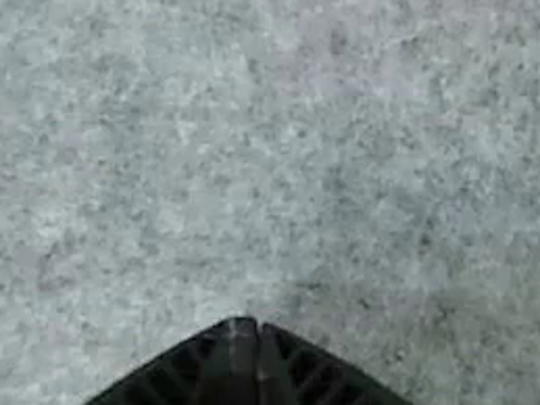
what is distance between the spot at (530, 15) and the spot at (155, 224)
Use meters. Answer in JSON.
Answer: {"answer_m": 0.068}
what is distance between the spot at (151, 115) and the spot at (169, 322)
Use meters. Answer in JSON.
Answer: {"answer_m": 0.033}
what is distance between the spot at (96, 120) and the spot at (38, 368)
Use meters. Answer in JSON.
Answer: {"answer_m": 0.041}
